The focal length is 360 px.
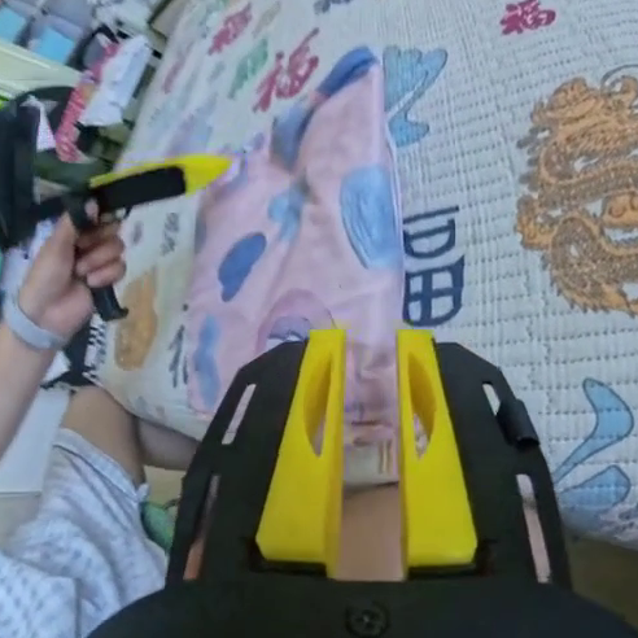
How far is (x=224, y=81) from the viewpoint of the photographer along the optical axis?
18.91 inches

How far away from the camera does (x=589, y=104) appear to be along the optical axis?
0.150m

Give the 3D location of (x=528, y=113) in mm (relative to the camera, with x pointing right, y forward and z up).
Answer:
(122, 177, 127)

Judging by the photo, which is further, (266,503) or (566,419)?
(566,419)

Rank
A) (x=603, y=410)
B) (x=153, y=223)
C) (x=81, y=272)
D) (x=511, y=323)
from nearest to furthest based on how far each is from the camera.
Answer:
(x=603, y=410), (x=511, y=323), (x=81, y=272), (x=153, y=223)

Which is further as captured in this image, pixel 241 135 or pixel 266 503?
pixel 241 135

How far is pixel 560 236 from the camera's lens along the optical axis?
15.8 cm

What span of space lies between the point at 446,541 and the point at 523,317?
14.3 centimetres

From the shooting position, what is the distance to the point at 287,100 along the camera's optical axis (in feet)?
1.141

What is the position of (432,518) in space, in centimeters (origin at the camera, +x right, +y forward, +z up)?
(2.1, 6.0, -3.8)

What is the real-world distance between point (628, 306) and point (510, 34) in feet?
0.681

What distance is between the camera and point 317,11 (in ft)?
1.169

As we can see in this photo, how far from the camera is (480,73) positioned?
0.202m

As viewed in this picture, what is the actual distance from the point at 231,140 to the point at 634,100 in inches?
16.06

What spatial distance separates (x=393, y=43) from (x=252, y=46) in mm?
298

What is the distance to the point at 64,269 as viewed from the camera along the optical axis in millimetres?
279

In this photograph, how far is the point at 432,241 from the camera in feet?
0.689

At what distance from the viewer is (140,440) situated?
1.919ft

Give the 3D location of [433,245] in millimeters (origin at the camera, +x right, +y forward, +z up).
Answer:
(68, 209, 45)

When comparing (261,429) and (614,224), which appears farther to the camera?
(614,224)

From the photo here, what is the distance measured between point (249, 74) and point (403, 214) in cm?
36.2

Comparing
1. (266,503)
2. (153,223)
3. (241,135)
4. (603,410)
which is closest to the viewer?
(266,503)

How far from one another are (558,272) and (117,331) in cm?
63.4
